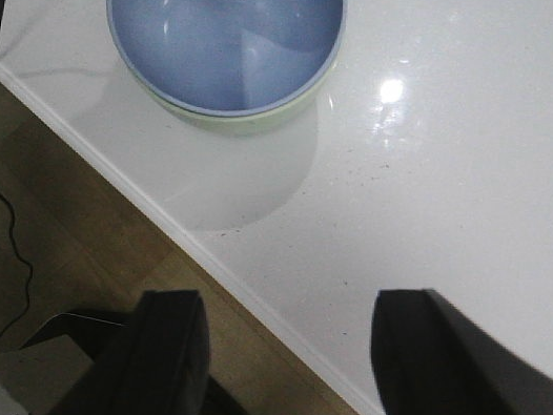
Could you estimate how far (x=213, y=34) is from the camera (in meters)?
0.349

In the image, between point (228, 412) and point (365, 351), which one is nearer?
point (365, 351)

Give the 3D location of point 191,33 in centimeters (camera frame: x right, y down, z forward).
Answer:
(-5.7, -11.7, 34.6)

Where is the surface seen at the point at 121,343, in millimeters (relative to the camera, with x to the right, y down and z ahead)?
(-27, 23, 90)

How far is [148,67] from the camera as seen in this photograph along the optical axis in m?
0.316

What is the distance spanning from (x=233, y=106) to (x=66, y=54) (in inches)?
5.45

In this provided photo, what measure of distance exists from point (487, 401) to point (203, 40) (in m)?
0.316

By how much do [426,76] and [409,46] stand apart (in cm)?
2.7

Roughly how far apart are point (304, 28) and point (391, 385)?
0.923 feet

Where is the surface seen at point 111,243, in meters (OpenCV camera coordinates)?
(-0.360, 0.078, 1.139)

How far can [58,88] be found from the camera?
1.201 ft

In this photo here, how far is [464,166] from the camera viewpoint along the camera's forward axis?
1.111ft

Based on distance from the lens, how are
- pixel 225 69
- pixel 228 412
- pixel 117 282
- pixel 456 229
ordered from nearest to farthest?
pixel 456 229 → pixel 225 69 → pixel 228 412 → pixel 117 282

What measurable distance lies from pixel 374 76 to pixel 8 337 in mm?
1013

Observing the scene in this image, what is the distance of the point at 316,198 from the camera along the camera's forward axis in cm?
33.4

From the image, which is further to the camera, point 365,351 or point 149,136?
point 149,136

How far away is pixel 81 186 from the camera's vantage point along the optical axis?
1.183 meters

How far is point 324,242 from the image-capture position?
32.4 centimetres

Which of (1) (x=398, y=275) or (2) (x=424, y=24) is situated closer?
(1) (x=398, y=275)

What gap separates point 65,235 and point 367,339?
0.991 metres

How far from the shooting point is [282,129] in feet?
1.151

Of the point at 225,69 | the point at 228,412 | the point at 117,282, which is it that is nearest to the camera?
the point at 225,69

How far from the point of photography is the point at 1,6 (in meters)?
0.388
